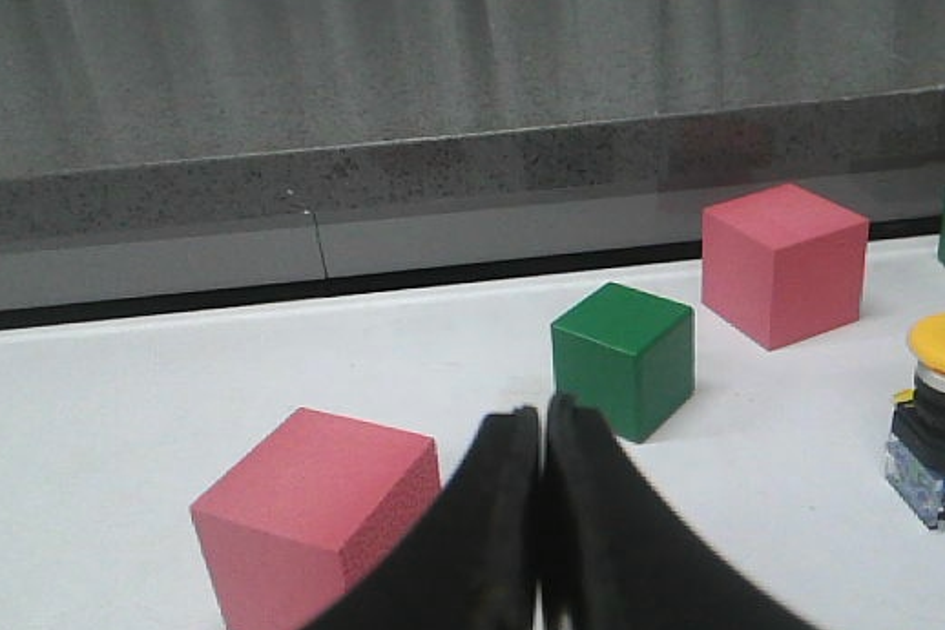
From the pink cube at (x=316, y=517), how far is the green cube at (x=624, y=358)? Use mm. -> 150 mm
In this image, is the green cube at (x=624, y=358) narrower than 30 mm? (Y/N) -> N
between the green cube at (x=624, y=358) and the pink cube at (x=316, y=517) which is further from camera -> The green cube
